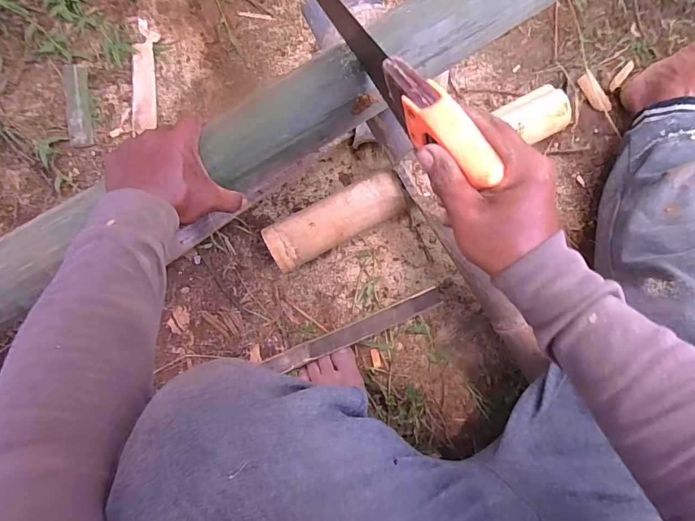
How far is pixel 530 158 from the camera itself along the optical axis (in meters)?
0.277

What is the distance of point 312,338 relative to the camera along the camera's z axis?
2.030ft

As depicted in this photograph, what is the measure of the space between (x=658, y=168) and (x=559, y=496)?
442 millimetres

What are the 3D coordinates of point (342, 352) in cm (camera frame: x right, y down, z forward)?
(-0.8, 13.4, 60.9)

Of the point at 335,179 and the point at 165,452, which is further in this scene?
the point at 335,179

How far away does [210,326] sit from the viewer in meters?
0.632

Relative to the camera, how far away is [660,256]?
47.4cm

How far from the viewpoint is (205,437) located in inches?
8.23

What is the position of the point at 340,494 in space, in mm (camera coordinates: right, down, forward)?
(-4, 132, 238)

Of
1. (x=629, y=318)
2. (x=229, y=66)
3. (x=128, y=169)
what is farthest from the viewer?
(x=229, y=66)

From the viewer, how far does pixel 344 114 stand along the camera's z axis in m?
0.458

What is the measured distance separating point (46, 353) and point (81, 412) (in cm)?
4.4

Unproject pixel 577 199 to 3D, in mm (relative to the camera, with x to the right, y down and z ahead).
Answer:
(362, -95, 661)

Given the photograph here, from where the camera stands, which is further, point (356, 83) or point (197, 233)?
point (197, 233)

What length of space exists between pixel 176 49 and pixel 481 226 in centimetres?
66.9

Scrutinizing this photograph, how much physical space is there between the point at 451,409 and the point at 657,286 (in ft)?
0.998

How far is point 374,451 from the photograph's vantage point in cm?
27.8

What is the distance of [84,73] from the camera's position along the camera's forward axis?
707mm

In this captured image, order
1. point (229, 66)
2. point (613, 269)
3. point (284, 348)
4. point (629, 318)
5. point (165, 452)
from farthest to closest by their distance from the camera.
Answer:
point (229, 66) > point (284, 348) > point (613, 269) > point (629, 318) > point (165, 452)

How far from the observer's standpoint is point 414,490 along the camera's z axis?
292 mm

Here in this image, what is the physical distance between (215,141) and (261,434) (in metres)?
0.326

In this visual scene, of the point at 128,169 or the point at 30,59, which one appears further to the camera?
the point at 30,59

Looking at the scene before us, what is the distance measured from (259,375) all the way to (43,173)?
0.626 m
